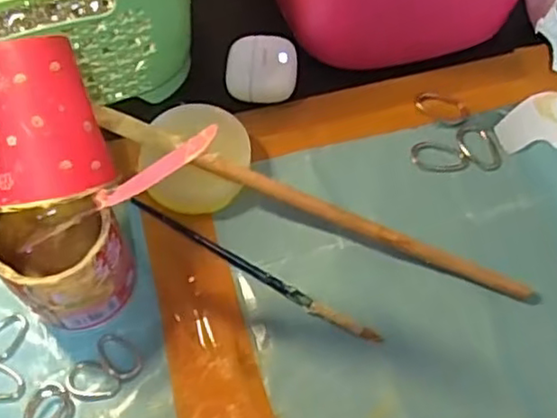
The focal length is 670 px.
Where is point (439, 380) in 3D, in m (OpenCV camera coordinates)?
(0.085, 0.090, 0.354)

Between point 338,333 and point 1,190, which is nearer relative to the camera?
point 1,190

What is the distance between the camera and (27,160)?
302mm

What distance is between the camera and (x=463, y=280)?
1.251 feet

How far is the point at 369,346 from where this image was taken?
36.6 centimetres

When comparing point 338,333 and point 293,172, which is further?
point 293,172

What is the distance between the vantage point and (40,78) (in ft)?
0.981

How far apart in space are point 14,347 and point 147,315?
0.077 metres

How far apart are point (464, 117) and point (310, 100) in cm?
10.1

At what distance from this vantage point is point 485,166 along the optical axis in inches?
16.79

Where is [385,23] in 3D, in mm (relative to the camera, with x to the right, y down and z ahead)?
(63, -110, 400)

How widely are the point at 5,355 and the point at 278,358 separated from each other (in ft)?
0.502

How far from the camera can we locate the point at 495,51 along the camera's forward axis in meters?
0.465

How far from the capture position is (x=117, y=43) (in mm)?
376

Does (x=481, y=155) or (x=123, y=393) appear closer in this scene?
(x=123, y=393)

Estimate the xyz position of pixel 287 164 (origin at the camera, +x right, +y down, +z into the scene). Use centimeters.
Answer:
(0.6, -2.8, 42.5)

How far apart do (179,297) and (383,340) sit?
0.116 metres

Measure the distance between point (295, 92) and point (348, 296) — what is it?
145 mm

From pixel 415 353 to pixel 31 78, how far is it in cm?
23.9

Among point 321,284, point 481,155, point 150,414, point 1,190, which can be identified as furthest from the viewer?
point 481,155

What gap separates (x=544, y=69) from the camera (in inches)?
18.20

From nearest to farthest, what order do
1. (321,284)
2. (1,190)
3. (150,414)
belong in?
(1,190)
(150,414)
(321,284)

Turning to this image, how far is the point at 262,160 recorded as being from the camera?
1.387 feet
